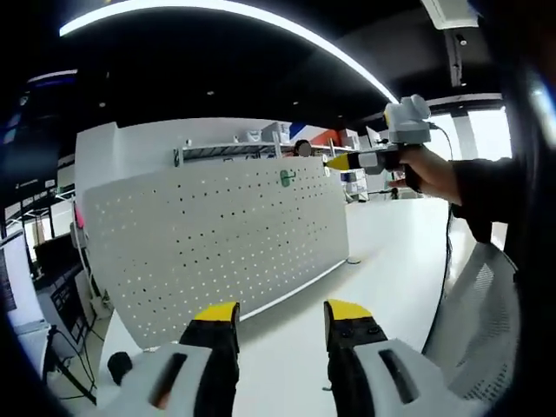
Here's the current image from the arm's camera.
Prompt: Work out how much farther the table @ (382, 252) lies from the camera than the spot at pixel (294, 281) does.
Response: Measured from the camera, the table @ (382, 252) sits behind the spot at pixel (294, 281) by 0.122 m.

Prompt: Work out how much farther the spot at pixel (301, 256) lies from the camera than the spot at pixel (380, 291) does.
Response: Measured from the camera, the spot at pixel (301, 256) sits behind the spot at pixel (380, 291) by 0.110 m.

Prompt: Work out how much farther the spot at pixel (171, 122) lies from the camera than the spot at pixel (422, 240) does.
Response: Measured from the camera, the spot at pixel (171, 122) sits behind the spot at pixel (422, 240) by 1.700 m.

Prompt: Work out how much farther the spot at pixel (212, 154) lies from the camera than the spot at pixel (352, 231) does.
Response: Measured from the camera, the spot at pixel (212, 154) sits behind the spot at pixel (352, 231) by 1.612 m.

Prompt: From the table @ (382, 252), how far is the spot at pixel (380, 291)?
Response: distance from the table @ (382, 252) to the spot at pixel (380, 291) is roughly 0.263 m

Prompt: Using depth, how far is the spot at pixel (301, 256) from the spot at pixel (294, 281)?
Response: The distance from the spot at pixel (301, 256) to the spot at pixel (294, 281) is 0.070 m.

